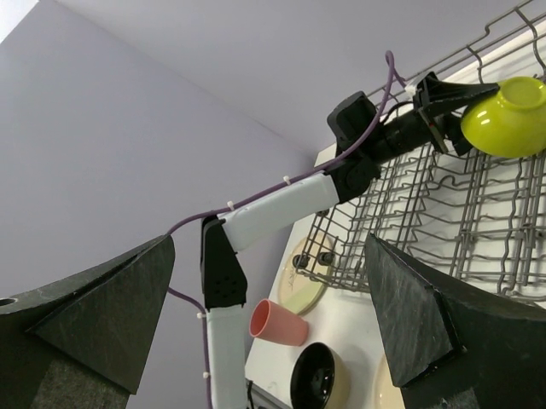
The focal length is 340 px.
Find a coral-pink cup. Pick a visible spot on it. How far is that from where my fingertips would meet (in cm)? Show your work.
Where the fingertips would meet: at (267, 244), depth ≈ 14.9 cm
Coral-pink cup: at (275, 324), depth ≈ 65.6 cm
Ahead = object depth - fingertip depth = 65.6 - 14.9 = 50.7 cm
Right of the fingertips ≈ -0.2 cm
Down from the fingertips ≈ 22.0 cm
Total distance = √(ahead² + right² + down²) = √(50.7² + (-0.2)² + 22.0²) = 55.3 cm
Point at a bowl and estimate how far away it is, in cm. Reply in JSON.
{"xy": [321, 381], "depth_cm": 55.8}
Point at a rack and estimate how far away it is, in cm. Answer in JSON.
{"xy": [467, 215], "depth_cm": 48.4}
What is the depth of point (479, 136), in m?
0.43
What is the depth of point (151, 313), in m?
0.13
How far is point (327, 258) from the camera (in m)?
0.73
